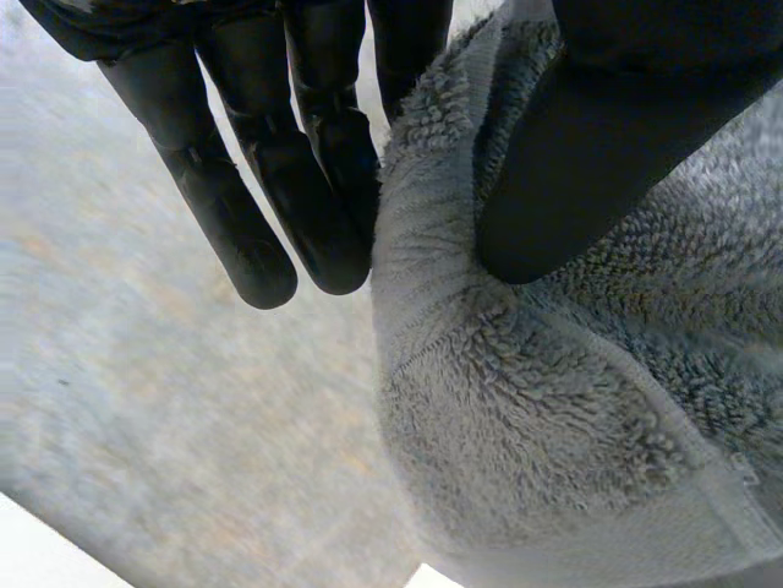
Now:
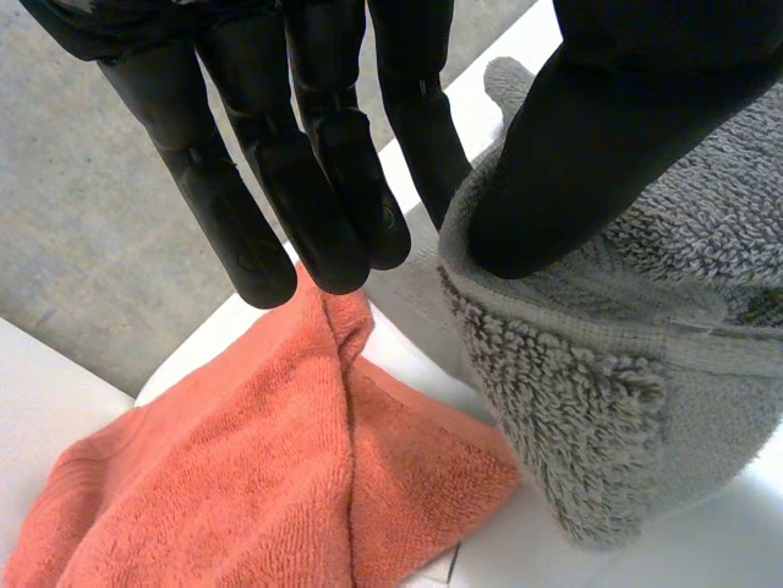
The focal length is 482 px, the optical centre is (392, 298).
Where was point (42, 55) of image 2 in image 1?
[249, 384]
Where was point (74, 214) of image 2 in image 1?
[267, 518]
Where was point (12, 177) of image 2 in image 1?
[220, 491]
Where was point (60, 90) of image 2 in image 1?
[261, 409]
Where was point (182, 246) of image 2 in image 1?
[362, 534]
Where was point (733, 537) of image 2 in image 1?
out of view
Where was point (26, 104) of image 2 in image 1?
[235, 427]
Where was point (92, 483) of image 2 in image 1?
out of view
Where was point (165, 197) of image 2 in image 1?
[346, 489]
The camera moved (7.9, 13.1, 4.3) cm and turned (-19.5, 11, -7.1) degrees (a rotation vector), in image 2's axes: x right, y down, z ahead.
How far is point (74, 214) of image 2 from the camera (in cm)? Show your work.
Match in image 1: (267, 518)
Lens distortion: small
Corrected for the turn = (267, 518) rotated by (19.5, -11, 7.1) degrees = (161, 327)
Disparity in y = 327 - 214 = 113 px
Pixels from centre = 327 - 298 = 29 px
Depth = (focal length * move down - pixels from centre * move ahead) / disparity = (482 * 13.1 - 29 * 4.3) / 113 = (6314.2 - 124.7) / 113 = 6189.5 / 113 = 54.8 cm
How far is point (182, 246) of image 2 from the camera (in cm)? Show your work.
Match in image 1: (362, 534)
Lens distortion: small
Corrected for the turn = (362, 534) rotated by (19.5, -11, 7.1) degrees = (256, 348)
Disparity in y = 348 - 246 = 102 px
Pixels from centre = 348 - 298 = 50 px
Depth = (focal length * move down - pixels from centre * move ahead) / disparity = (482 * 13.1 - 50 * 4.3) / 102 = (6314.2 - 215) / 102 = 6099.2 / 102 = 59.8 cm
